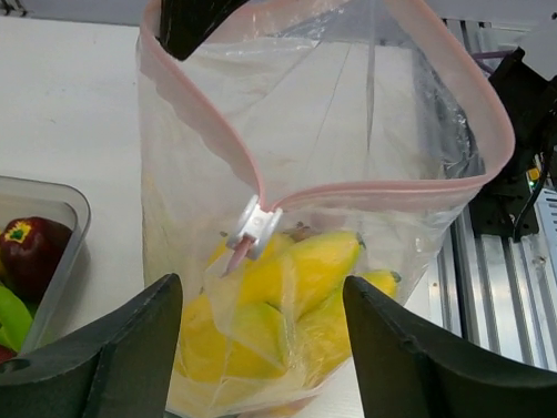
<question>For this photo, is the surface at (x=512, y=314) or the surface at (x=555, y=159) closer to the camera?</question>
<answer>The surface at (x=512, y=314)</answer>
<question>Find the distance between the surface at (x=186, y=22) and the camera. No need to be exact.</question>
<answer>~164 millimetres</answer>
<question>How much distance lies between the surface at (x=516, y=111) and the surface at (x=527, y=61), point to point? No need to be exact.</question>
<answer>~46 millimetres</answer>
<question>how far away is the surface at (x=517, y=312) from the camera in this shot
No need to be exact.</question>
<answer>~430 millimetres</answer>
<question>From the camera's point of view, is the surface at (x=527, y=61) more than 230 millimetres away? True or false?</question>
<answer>True</answer>
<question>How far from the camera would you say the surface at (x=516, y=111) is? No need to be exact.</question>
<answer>~429 millimetres</answer>
